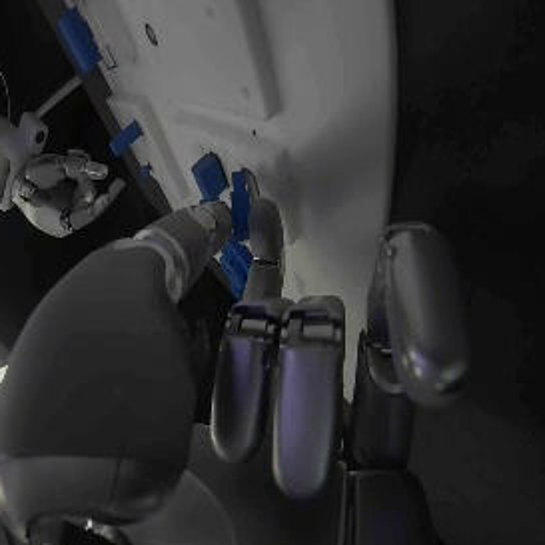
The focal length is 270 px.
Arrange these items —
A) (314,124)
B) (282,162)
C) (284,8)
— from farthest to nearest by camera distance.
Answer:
(282,162), (314,124), (284,8)

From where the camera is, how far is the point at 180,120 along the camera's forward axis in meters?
0.180

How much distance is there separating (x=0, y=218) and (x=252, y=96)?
140.8cm

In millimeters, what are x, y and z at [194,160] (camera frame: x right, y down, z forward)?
(-60, -72, 202)

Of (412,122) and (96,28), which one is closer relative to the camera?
(412,122)

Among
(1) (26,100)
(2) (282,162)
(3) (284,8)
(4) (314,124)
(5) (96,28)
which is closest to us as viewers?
(3) (284,8)

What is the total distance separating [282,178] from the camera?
0.133 metres

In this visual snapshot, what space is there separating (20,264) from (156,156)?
4.143 feet

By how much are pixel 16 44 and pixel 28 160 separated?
36.89 inches

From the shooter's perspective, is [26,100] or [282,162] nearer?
[282,162]

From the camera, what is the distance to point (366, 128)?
3.43 inches

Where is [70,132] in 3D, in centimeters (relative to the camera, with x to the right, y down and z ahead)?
(-88.4, -52.6, 93.0)

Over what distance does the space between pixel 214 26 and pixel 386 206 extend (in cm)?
8.9

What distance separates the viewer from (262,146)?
0.428 feet

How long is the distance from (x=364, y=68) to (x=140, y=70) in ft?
0.678

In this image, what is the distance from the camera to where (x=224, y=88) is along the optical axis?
0.380 feet

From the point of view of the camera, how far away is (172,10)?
0.102 m

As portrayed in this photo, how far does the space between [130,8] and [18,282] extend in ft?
4.670

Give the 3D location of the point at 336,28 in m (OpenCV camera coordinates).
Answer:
(0.023, -0.058, 0.071)

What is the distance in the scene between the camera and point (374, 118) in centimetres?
8.2

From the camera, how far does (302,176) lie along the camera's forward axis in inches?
5.13

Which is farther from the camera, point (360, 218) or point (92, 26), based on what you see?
point (92, 26)

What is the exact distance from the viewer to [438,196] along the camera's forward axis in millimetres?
87
